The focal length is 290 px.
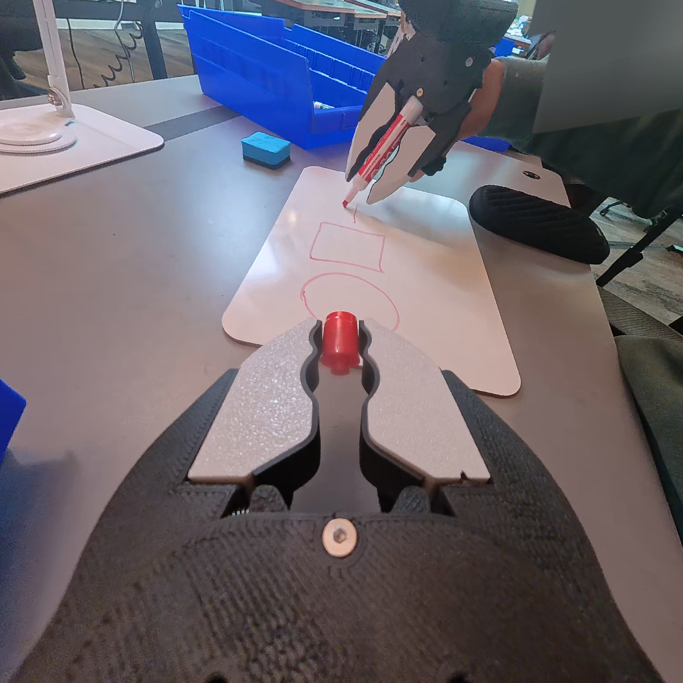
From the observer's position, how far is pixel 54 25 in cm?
29.1

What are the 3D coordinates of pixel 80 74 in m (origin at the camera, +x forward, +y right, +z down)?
(2.302, -2.093, -2.142)

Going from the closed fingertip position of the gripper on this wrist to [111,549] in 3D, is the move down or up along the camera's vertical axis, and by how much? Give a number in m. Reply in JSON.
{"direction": "down", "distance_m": 0.046}

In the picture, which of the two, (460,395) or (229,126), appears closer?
(460,395)

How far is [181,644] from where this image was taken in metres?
0.04

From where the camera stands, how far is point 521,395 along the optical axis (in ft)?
0.71

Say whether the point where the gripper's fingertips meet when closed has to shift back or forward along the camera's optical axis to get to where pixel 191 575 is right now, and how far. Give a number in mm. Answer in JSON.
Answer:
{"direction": "back", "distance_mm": 99}

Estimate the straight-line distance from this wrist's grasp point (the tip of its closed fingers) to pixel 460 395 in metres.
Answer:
0.07

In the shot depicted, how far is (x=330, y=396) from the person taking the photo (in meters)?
0.19

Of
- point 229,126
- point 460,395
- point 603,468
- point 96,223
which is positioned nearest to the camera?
point 460,395

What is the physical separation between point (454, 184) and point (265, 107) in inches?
12.50

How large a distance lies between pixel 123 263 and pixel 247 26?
570 millimetres

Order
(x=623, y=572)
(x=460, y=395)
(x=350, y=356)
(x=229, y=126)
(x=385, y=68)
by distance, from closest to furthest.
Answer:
1. (x=460, y=395)
2. (x=350, y=356)
3. (x=623, y=572)
4. (x=385, y=68)
5. (x=229, y=126)

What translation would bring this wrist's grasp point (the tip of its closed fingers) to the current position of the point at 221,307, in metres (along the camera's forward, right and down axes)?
(0.073, -0.091, -0.017)

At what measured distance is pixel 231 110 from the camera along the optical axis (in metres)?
0.49

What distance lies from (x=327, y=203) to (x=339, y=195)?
1.14 inches

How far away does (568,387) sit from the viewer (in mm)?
229

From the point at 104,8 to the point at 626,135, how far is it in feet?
6.98

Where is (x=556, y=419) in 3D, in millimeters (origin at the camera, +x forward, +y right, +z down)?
(208, 156, 56)

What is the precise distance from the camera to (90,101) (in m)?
0.41

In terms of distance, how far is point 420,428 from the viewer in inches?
2.95

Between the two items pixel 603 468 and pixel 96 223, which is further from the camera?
pixel 96 223

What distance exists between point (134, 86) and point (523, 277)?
66.7 cm

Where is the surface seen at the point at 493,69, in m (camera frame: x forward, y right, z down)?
(0.276, 0.146, -0.261)

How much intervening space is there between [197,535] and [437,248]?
1.102 feet

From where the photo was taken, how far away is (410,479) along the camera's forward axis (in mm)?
65

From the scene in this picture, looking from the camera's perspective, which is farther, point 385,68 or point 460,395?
point 385,68
